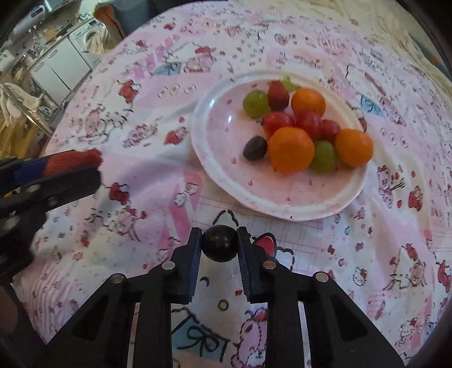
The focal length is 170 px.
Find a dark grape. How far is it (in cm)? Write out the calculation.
Pixel: (219, 247)
Endpoints: (219, 224), (219, 262)
Size in pixels = 262 − 224 = 38 px
Actual size ≈ 2.6 cm
Distance from the camera = focal length × actual size ÷ size in pixels = 170 × 2.6 ÷ 38 = 11.6 cm
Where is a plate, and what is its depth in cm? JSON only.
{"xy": [223, 181], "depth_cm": 14.3}
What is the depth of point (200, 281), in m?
0.13
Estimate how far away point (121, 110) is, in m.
0.21
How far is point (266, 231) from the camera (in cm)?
14.4
